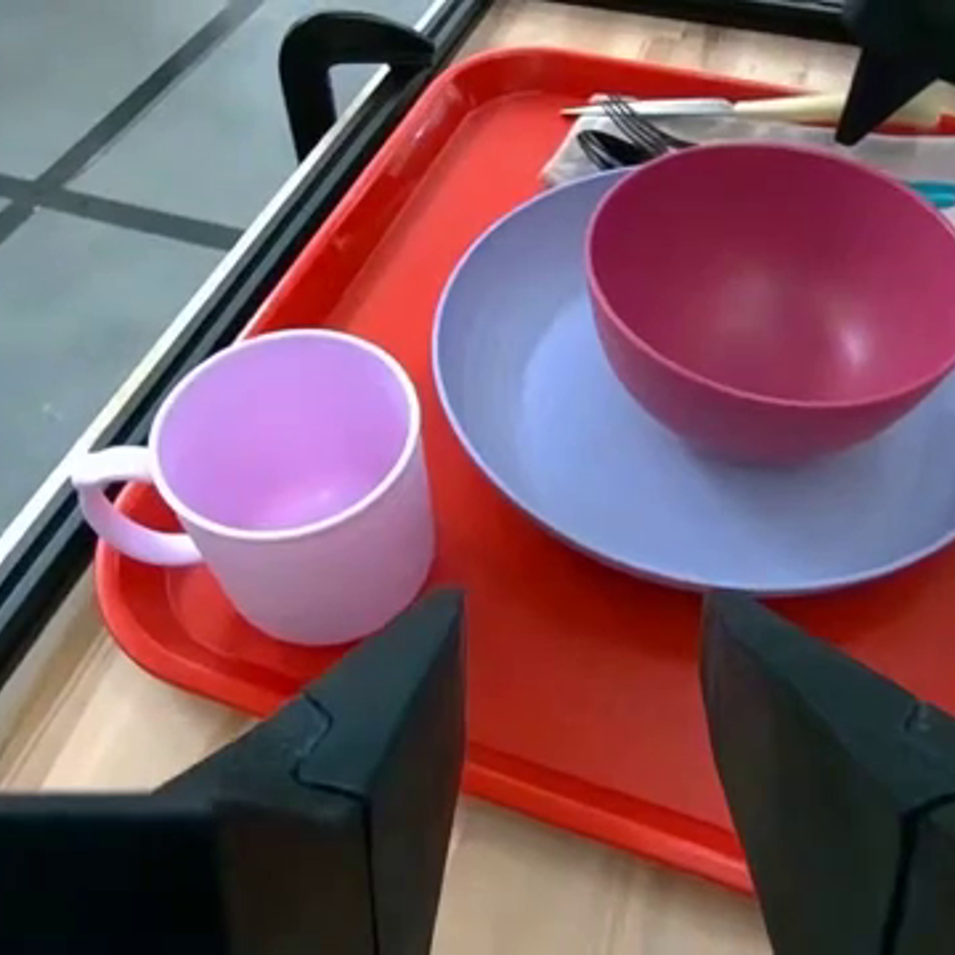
Q: vertical offset of the bowl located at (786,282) from the tool axis in the end effector's frame, in cm? Answer in a sentence.
A: It's 1.0 cm up.
Q: How long is a straight line from the fingertips to the tray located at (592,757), in cm? Answer in a sentence.
A: The gap is 20.7 cm.
Q: Camera view: the bowl left or right of the gripper? Tell me briefly.
A: The bowl? right.
Q: Camera distance of the bowl, in cm? Answer in a sentence.
A: The depth is 38.5 cm.
